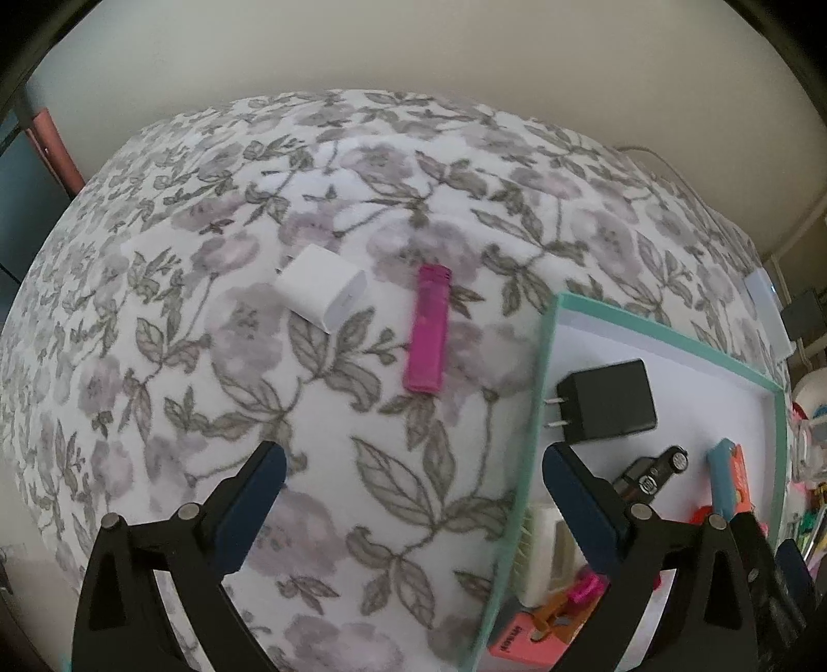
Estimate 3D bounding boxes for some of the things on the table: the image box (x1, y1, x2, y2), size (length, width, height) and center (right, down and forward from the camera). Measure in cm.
- white power adapter: [274, 244, 367, 334], [4.4, 4.1, 2.6], [-5.6, -2.7, 18.6] cm

